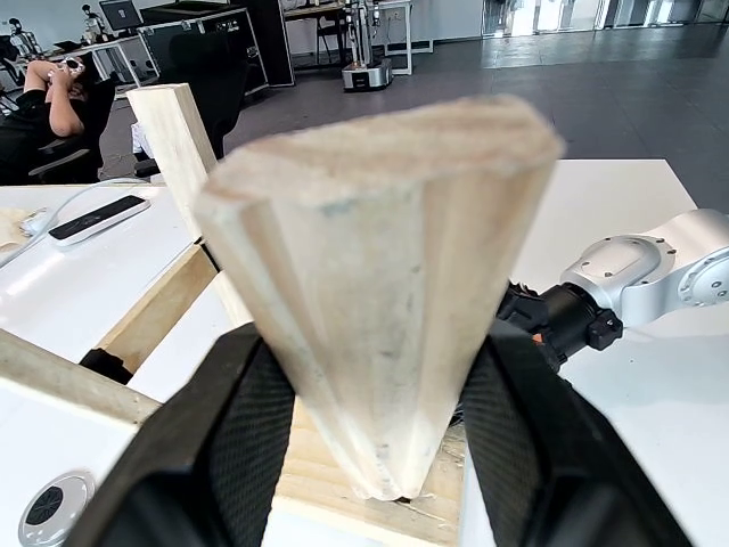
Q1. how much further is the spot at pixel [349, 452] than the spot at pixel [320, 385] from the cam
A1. 0.028 meters

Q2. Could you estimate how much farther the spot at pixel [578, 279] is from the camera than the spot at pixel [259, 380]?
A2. 0.177 meters

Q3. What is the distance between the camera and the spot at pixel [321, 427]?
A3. 0.100 meters

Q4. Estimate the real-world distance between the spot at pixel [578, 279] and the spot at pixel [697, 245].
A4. 0.075 meters

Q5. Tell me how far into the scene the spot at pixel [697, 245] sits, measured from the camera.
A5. 0.228 meters

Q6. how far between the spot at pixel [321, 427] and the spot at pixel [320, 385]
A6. 0.028 meters

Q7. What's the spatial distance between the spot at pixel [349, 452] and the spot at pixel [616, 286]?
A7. 0.220 meters

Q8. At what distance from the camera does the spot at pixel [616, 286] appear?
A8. 0.233 meters

